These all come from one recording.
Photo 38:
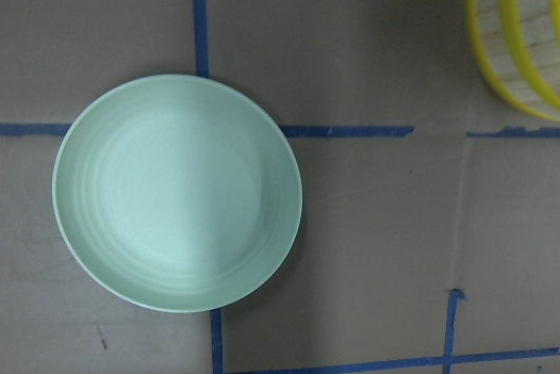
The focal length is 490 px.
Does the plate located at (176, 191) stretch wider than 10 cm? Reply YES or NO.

YES

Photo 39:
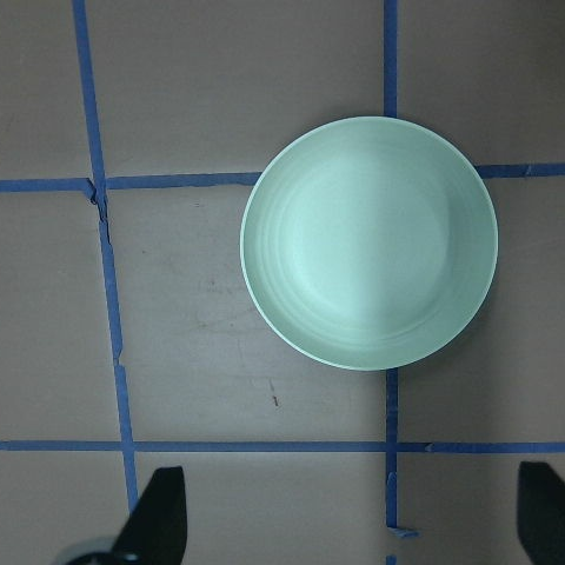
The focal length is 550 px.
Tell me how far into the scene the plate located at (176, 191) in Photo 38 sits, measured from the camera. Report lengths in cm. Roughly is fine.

The plate located at (176, 191) in Photo 38 has a depth from the camera of 43 cm.

